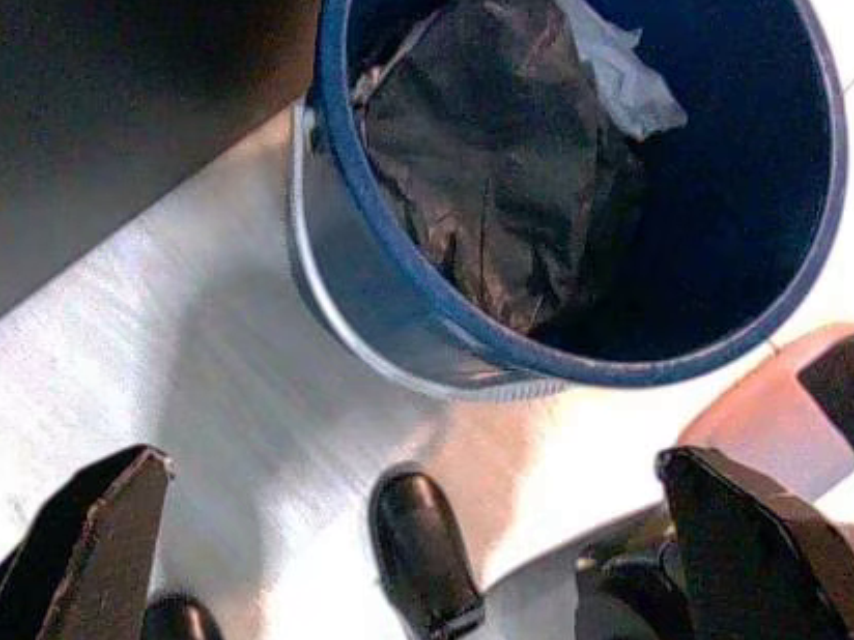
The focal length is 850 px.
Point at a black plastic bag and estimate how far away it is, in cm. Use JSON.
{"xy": [504, 168], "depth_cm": 52.5}
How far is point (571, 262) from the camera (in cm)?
54.3
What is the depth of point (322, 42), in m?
0.395
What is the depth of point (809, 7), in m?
0.459
